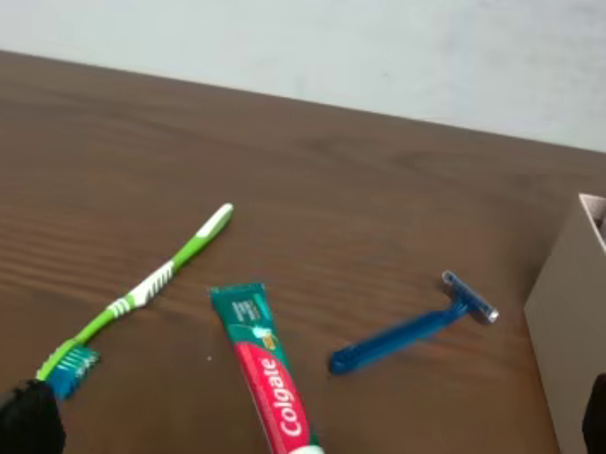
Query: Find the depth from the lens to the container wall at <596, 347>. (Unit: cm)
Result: 26.3 cm
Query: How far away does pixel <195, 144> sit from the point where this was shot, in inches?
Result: 19.6 in
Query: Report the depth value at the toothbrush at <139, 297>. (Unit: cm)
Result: 32.3 cm
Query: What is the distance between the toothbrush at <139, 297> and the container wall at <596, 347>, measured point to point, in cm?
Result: 24.3 cm
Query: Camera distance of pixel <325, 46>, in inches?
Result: 22.4 in
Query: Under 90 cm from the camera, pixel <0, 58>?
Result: yes
